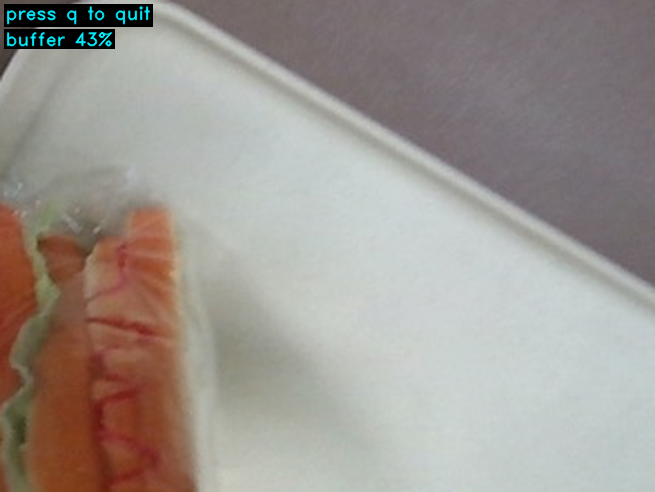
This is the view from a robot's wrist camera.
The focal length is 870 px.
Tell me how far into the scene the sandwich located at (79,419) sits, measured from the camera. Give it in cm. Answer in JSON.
{"estimate_cm": 16.3}
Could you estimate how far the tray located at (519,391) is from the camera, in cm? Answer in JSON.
{"estimate_cm": 26.3}
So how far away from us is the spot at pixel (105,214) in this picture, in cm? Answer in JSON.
{"estimate_cm": 24.0}
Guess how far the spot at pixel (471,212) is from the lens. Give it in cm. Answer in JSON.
{"estimate_cm": 25.1}
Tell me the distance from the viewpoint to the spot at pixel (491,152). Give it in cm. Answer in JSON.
{"estimate_cm": 25.1}
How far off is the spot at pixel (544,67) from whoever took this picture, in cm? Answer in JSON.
{"estimate_cm": 24.7}
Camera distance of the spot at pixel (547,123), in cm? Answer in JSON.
{"estimate_cm": 25.1}
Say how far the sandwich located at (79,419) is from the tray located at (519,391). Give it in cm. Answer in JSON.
{"estimate_cm": 14.5}
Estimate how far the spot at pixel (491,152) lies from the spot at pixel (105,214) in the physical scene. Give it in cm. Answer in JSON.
{"estimate_cm": 11.1}
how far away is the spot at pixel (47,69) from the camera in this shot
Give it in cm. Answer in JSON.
{"estimate_cm": 23.1}
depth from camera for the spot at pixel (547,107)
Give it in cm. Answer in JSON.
{"estimate_cm": 25.0}
